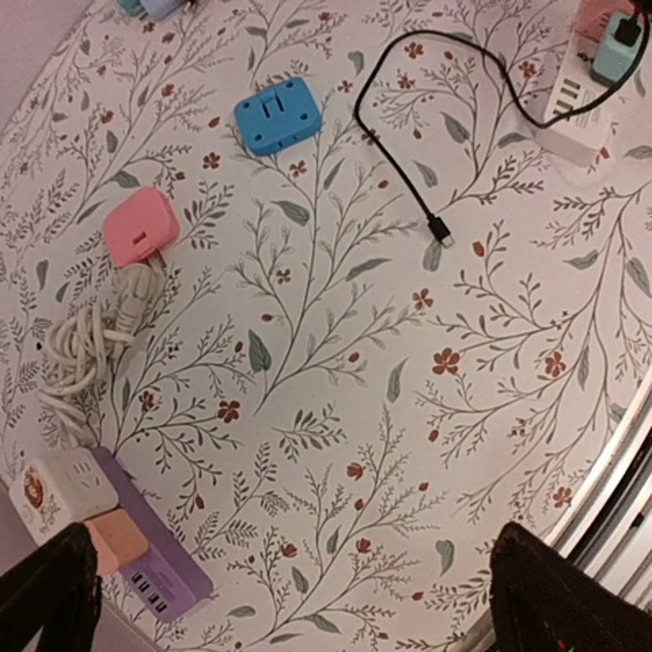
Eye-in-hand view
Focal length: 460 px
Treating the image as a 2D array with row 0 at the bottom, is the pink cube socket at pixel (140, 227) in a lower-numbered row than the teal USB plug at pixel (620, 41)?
Yes

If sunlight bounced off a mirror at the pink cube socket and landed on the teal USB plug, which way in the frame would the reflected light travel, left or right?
Right

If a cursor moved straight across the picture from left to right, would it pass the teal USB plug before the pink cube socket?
No

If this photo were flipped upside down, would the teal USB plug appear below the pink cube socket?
Yes

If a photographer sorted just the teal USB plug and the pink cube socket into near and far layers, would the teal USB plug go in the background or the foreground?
The foreground

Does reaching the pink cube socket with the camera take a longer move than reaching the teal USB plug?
Yes

